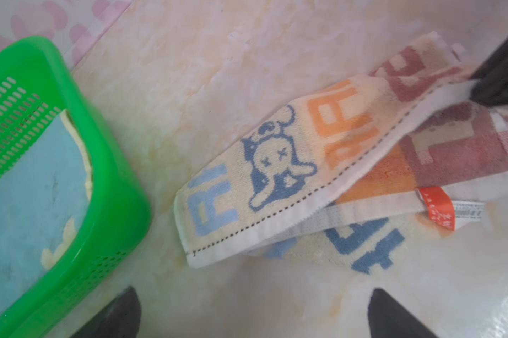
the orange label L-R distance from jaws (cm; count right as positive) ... +13
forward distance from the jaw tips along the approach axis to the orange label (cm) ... 7
